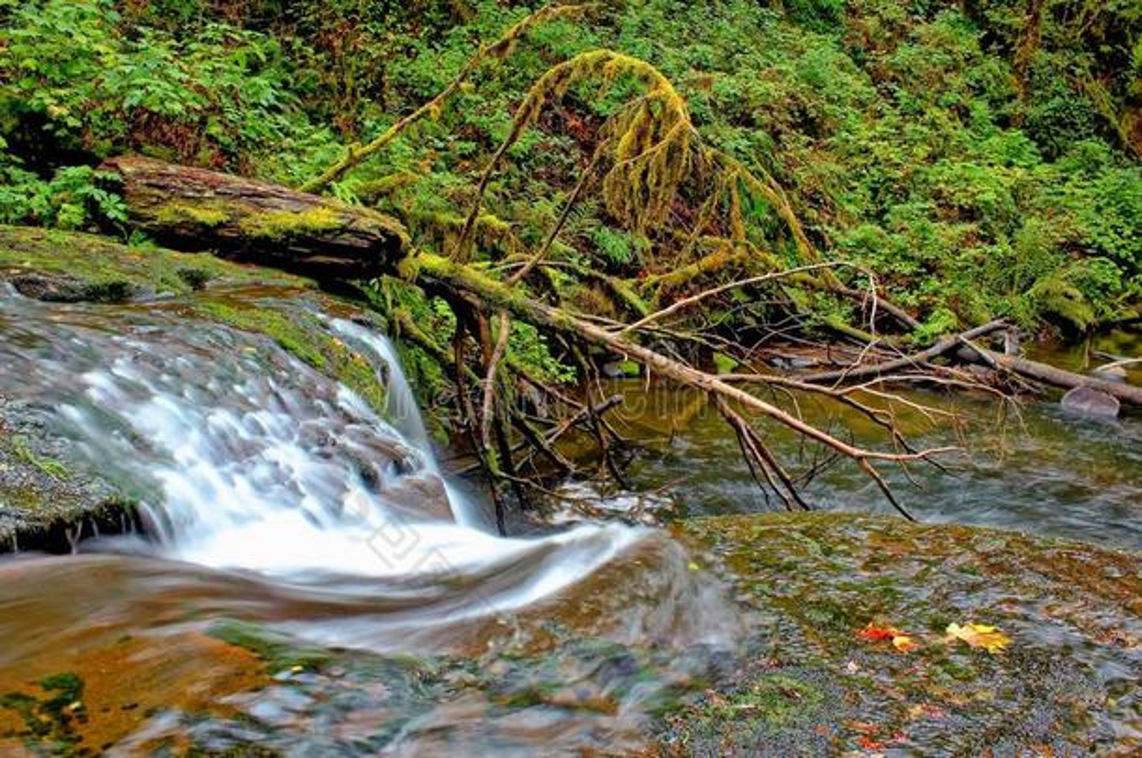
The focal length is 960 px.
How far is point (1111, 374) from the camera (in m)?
10.043
